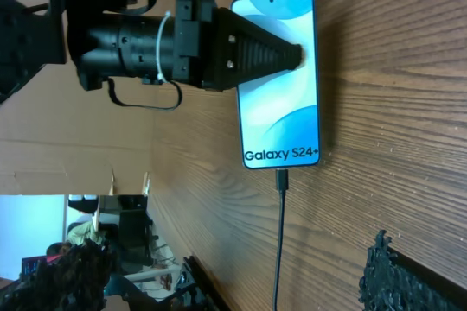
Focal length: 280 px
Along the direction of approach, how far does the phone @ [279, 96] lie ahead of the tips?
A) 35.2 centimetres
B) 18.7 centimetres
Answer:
B
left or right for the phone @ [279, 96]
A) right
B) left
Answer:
A
